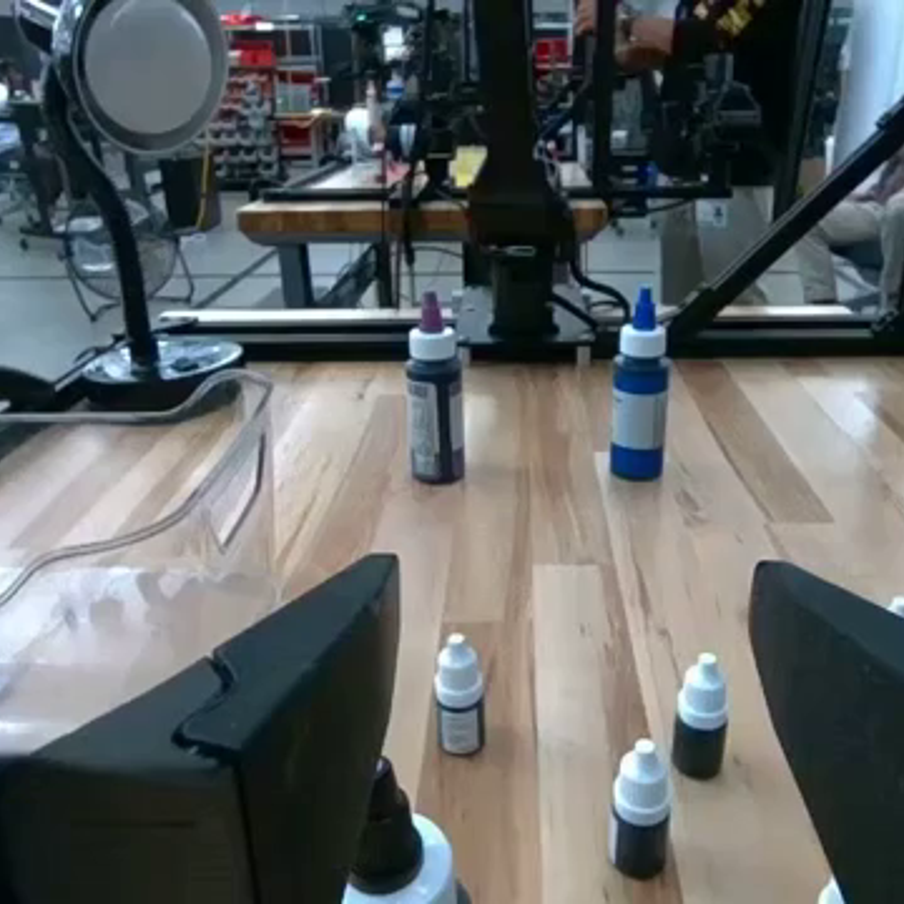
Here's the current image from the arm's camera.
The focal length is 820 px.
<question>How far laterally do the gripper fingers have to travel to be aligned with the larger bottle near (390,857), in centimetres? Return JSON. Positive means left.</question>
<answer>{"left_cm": 3.8}</answer>
